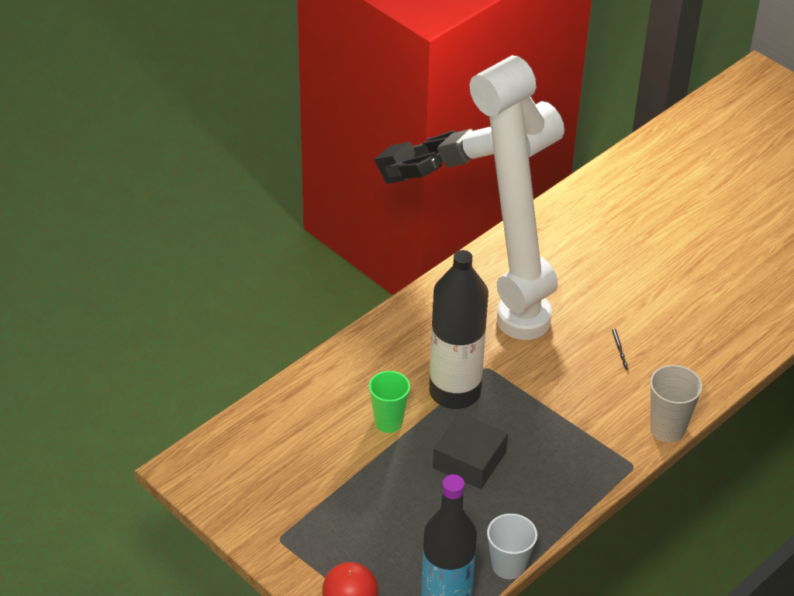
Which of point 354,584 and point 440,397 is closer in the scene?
point 354,584

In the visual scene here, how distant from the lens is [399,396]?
2933 mm

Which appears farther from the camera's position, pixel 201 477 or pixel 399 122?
pixel 399 122

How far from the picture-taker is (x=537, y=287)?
9.915 ft

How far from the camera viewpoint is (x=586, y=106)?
15.522 ft

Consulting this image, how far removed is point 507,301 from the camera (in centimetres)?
305.4

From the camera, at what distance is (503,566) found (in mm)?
2704

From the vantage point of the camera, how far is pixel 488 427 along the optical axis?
9.449 ft

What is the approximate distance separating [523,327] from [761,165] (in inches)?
26.55

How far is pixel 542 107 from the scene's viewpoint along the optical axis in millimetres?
2973

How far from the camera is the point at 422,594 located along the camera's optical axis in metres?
2.650

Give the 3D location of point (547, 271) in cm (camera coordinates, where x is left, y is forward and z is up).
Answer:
(-25.6, 303.5, 4.6)

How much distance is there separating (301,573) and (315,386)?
1.263 feet

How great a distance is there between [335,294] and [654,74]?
3.070 feet

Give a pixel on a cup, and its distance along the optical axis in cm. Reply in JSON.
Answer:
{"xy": [511, 544], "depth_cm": 275.6}

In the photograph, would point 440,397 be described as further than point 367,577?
Yes

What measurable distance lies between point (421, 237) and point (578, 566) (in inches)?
32.49

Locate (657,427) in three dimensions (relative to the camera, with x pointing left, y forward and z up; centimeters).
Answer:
(-42.6, 291.2, -21.1)
